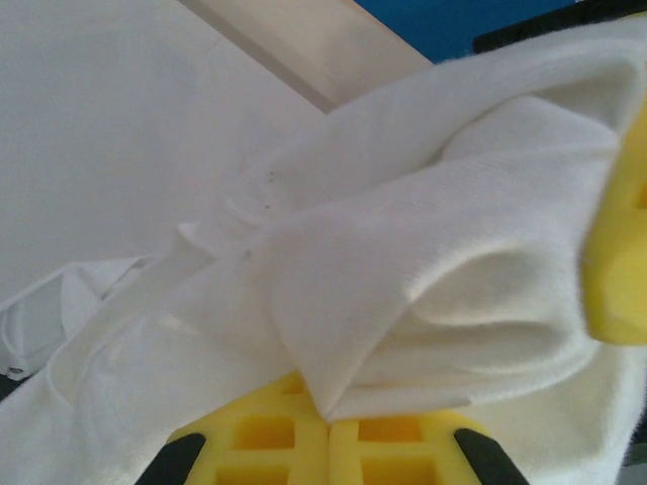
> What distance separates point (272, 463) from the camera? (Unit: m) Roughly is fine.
0.06 m
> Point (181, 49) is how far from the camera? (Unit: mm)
503 mm
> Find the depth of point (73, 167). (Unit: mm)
335 mm
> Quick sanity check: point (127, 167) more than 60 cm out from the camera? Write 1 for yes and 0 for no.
0
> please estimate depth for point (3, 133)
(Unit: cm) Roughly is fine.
32 cm
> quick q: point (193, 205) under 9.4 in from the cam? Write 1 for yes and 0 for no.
0
